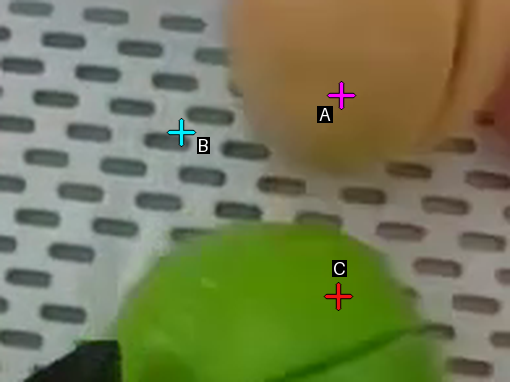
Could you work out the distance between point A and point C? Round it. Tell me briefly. ~1 inch
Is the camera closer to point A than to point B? Yes
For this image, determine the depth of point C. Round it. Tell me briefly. That's 4 inches.
